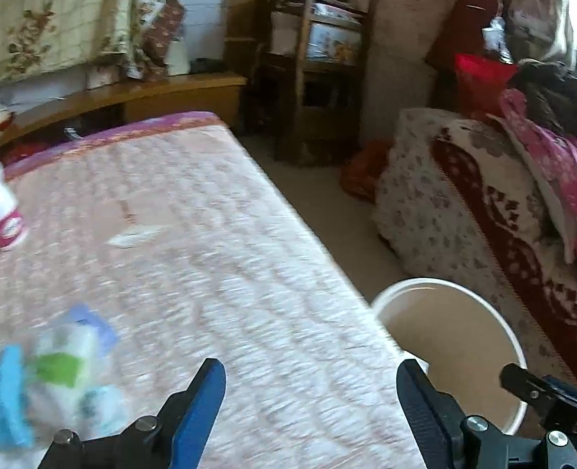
Operator: Tell me whether the surface at (302, 86) is closer to the camera than the surface at (65, 266). True or false?
Robot: False
Operator: What's the difference between how far the surface at (482, 133) is and how far the surface at (383, 344) is from the camera? (Unit: millimeters) Digits only.
Robot: 386
Operator: Is it the surface at (486, 122) or the surface at (405, 379) that's farther from the camera?
Robot: surface at (486, 122)
Operator: Along the viewing direction, how far away is the surface at (319, 172)? (Unit: millimeters) Digits only.
Robot: 1414
